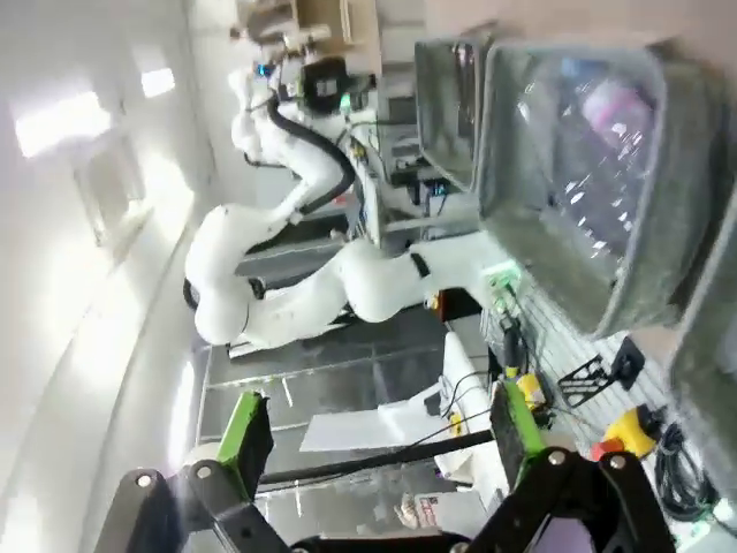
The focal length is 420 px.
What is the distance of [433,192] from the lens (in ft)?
7.511

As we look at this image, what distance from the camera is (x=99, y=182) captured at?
2383 mm

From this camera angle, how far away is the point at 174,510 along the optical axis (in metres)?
0.093

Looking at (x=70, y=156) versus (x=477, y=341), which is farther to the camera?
(x=70, y=156)

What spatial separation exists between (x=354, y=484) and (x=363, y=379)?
1.179 metres

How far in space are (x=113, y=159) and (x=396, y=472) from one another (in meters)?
3.065

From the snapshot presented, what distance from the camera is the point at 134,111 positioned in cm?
294.4

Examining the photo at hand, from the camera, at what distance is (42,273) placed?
170.8cm

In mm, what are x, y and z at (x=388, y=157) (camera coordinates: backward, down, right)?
(-2065, -647, 99)

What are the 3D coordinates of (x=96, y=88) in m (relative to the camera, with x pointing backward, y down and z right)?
(-2.333, -1.425, -1.987)

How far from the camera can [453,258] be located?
0.880 meters

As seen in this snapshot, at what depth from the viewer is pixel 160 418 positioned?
2661 mm

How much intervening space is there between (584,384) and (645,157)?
15.22 inches

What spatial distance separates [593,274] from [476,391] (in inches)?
27.68

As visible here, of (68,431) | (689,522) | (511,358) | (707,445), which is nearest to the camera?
(707,445)

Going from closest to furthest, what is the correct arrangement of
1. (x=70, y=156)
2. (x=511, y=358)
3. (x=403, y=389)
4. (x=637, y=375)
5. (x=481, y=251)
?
1. (x=637, y=375)
2. (x=481, y=251)
3. (x=511, y=358)
4. (x=70, y=156)
5. (x=403, y=389)

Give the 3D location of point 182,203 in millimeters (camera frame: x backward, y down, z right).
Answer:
(-3852, -810, -1873)

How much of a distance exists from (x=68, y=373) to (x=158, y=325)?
1.176 meters

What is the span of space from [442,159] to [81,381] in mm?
2220

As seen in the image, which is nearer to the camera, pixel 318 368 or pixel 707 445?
pixel 707 445

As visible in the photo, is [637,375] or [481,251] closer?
[637,375]

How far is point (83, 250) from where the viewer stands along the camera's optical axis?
212.5cm

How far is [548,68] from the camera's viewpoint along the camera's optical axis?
41.0 cm
